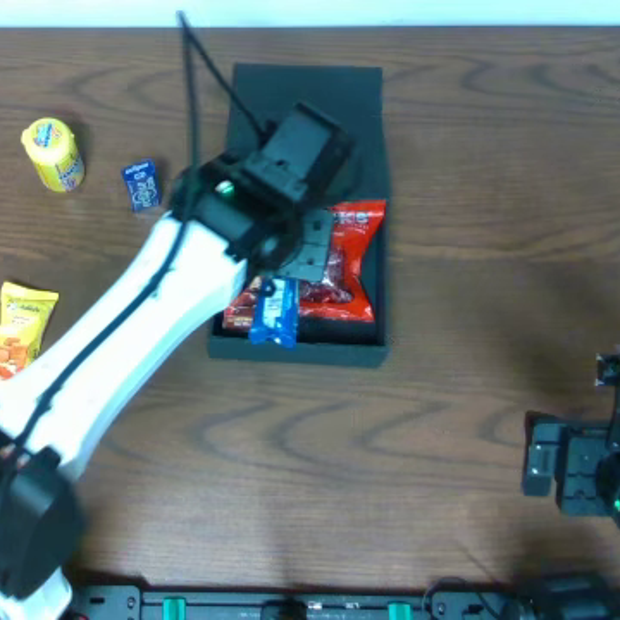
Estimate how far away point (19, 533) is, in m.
0.42
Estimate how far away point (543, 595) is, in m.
0.69
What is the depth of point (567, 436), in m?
0.57
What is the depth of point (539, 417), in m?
0.59
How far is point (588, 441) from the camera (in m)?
0.56
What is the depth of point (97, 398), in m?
0.45
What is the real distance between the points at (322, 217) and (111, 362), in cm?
29.1
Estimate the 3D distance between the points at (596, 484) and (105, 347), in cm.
37.0
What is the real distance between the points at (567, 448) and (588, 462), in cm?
1.8
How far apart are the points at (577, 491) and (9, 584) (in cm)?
40.1
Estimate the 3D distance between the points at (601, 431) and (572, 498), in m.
0.06
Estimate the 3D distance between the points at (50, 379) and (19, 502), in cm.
7.2
